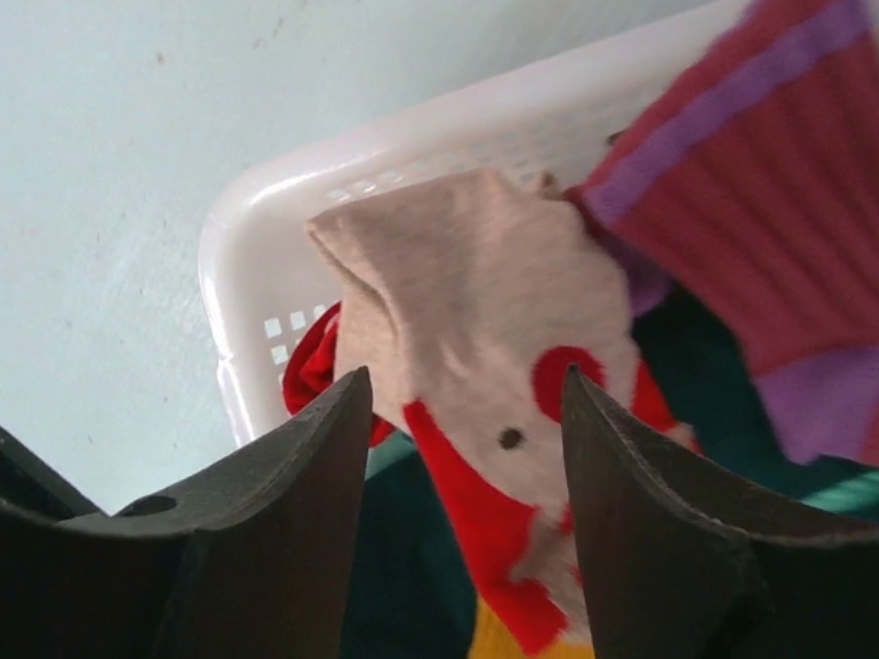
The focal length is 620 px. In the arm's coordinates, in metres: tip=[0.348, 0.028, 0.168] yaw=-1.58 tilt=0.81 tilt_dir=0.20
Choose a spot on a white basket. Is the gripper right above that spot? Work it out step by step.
White basket: at (527, 123)
Spot straight below the gripper: (481, 367)
Offset right in the image ~ 0.007 m
Offset up in the image ~ 0.071 m
Image right, in the arm's axes = (cos(yaw), sin(yaw)) = (cos(-1.58), sin(-1.58)) = (-0.009, -1.000)
Image up, in the arm's axes = (-sin(yaw), cos(yaw)) = (1.000, -0.009)
Move = offset right * image right + offset up * image up = 0.007 * (-0.009, -1.000) + 0.071 * (1.000, -0.009) = (0.071, -0.008) m
Target = tip + move = (0.348, 0.028) + (0.071, -0.008) = (0.419, 0.020) m
Length of the move = sqrt(0.071**2 + (-0.008)**2) = 0.071 m
Lined up (within 0.02 m)? 0.071 >= 0.02, so no
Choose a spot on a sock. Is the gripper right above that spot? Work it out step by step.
Sock: at (755, 183)
Spot straight below the gripper: (481, 367)
Offset right in the image ~ 0.070 m
Offset up in the image ~ 0.050 m
Image right, in the arm's axes = (cos(yaw), sin(yaw)) = (cos(-1.58), sin(-1.58)) = (-0.009, -1.000)
Image up, in the arm's axes = (-sin(yaw), cos(yaw)) = (1.000, -0.009)
Move = offset right * image right + offset up * image up = 0.070 * (-0.009, -1.000) + 0.050 * (1.000, -0.009) = (0.049, -0.070) m
Target = tip + move = (0.348, 0.028) + (0.049, -0.070) = (0.397, -0.042) m
Length of the move = sqrt(0.049**2 + (-0.070)**2) = 0.085 m
Lined up (within 0.02 m)? 0.085 >= 0.02, so no
